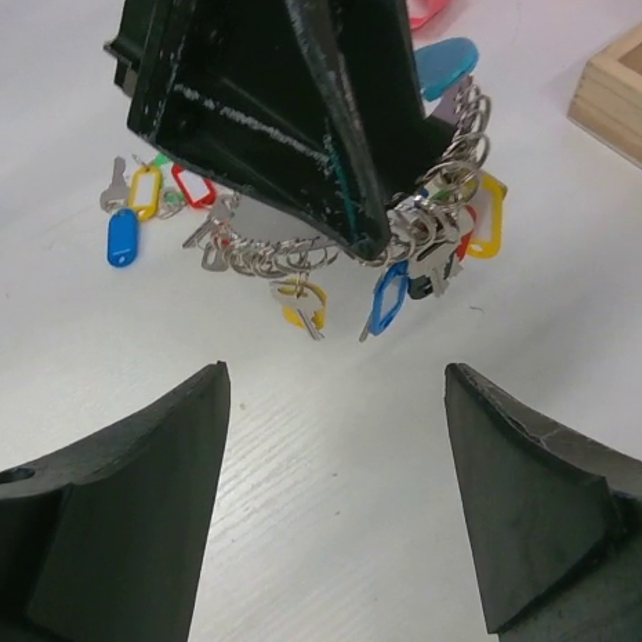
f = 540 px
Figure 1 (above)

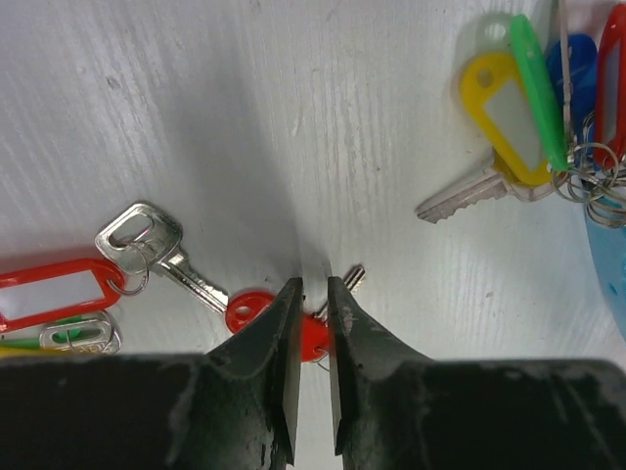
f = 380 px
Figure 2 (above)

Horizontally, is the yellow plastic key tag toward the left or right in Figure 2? right
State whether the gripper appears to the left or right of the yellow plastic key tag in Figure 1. right
